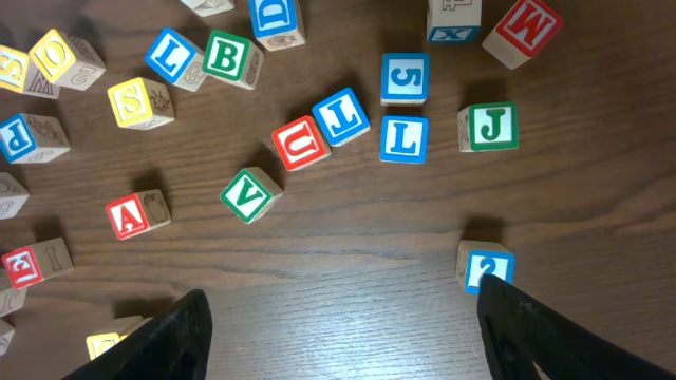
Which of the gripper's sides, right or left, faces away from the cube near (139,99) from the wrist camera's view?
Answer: right
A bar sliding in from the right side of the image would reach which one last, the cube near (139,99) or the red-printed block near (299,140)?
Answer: the cube
